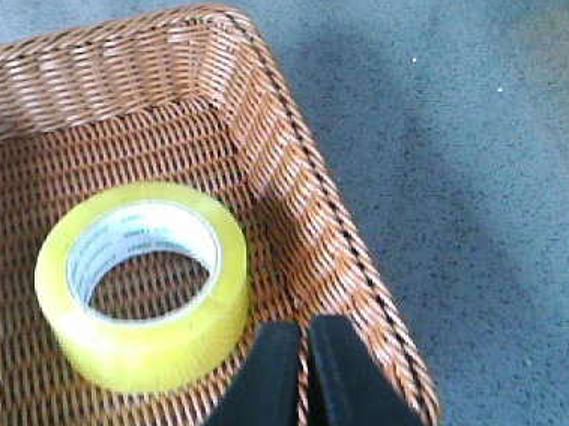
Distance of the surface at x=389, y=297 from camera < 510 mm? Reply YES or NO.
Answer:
YES
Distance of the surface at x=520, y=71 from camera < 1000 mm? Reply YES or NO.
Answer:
YES
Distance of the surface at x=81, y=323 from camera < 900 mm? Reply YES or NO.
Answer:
YES
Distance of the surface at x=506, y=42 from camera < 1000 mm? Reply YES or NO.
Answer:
YES
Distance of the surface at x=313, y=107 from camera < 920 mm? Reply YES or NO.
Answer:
YES
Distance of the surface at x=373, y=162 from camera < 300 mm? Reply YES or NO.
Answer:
NO
